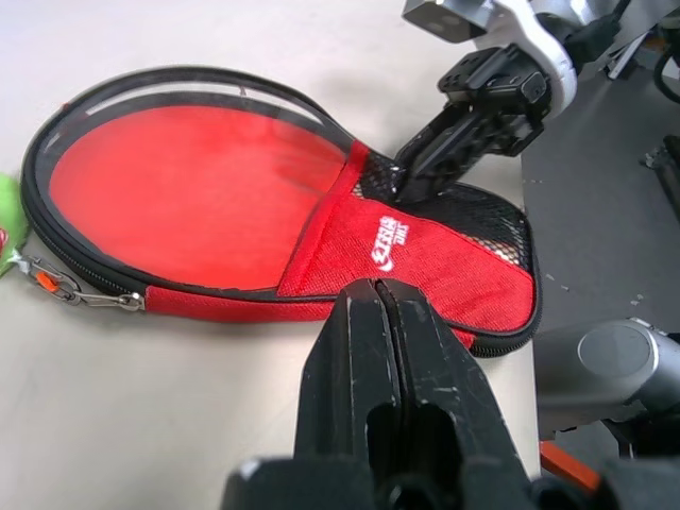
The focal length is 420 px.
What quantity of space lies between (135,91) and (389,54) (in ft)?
0.787

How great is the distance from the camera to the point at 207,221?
21.3 cm

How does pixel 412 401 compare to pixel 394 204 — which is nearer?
pixel 412 401

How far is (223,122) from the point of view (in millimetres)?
260

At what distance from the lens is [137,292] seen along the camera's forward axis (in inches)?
6.94

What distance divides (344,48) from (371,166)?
0.643 ft

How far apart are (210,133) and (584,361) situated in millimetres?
341

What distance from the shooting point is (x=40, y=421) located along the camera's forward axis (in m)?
0.155

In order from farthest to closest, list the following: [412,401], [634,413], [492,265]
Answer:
1. [634,413]
2. [492,265]
3. [412,401]

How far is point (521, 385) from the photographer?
201mm

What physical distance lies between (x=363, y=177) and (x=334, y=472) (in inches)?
8.36

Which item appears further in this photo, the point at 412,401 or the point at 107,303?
the point at 107,303

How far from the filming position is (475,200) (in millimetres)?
258

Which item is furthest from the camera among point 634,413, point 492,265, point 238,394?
point 634,413

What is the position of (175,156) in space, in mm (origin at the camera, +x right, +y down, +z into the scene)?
(-92, -56, 235)

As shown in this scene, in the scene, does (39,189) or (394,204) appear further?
(394,204)

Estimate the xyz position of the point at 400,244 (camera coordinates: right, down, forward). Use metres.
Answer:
(0.031, -0.006, 0.219)

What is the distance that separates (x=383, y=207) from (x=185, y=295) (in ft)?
0.373

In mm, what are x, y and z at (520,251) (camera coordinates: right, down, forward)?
(102, -3, 236)

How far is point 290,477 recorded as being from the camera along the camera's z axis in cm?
4.8

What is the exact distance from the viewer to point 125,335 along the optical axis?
178 mm

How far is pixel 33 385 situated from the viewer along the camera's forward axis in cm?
16.1

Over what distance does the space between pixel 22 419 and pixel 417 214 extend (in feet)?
0.669
